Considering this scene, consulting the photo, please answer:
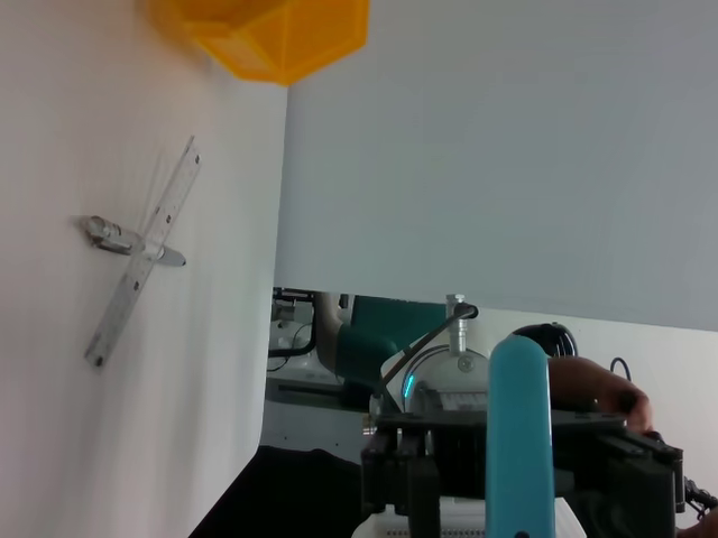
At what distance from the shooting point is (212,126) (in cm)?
55.8

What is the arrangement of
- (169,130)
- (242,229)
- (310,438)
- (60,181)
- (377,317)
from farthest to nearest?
(310,438), (377,317), (242,229), (169,130), (60,181)

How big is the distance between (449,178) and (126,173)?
1.596 ft

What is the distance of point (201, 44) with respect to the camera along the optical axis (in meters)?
0.431

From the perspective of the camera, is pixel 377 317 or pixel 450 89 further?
pixel 377 317

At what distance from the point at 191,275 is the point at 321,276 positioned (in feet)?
1.073

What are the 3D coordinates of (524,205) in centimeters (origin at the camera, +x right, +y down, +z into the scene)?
(20.6, -7.9, 81.2)

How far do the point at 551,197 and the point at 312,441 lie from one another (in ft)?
4.762

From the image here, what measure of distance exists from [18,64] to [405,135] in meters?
0.574

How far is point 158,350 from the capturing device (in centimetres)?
48.3

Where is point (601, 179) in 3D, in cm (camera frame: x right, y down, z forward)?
(29.2, -10.7, 80.0)

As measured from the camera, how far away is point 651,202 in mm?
794

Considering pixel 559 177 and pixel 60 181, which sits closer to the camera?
pixel 60 181

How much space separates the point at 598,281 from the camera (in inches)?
31.80

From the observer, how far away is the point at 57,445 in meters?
0.356

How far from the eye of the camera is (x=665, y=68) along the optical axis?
0.785 m

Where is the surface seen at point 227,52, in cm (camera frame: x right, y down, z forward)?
(-8.0, -14.3, 44.6)

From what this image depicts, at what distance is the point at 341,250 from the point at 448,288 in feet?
0.455

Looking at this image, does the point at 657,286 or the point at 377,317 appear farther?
the point at 377,317

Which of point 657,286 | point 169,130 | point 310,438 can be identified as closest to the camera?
point 169,130

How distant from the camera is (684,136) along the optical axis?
0.786 meters

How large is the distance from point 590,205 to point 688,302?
0.514 feet

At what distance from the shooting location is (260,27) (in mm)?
512
